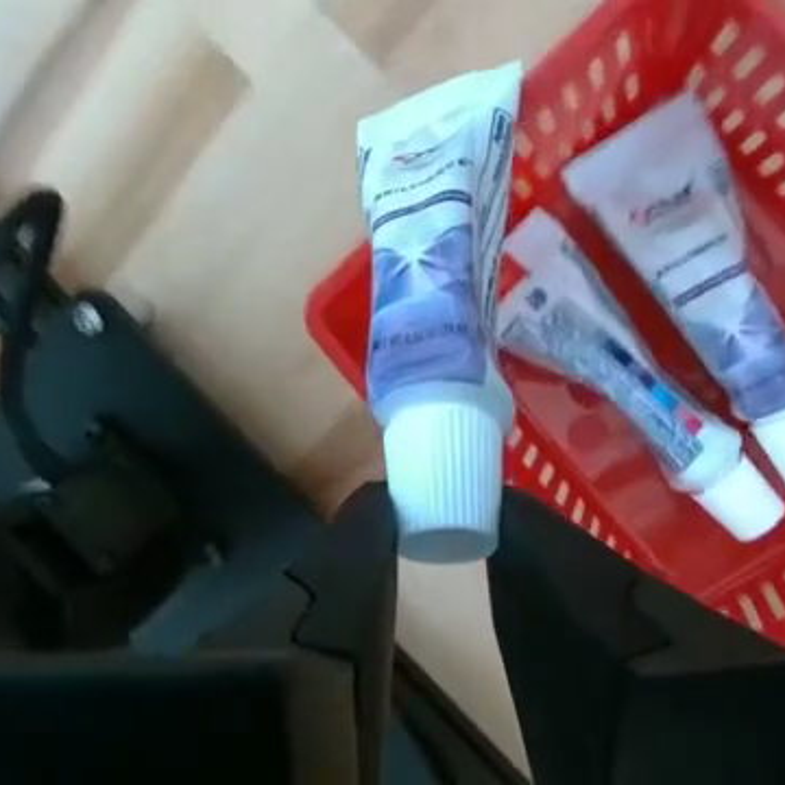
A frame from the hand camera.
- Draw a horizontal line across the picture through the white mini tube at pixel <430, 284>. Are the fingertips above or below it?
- Below.
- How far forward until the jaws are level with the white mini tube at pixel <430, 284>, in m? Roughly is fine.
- 0.01m.
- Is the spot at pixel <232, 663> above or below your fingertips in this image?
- Below.
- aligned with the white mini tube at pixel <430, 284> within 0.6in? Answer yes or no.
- No.
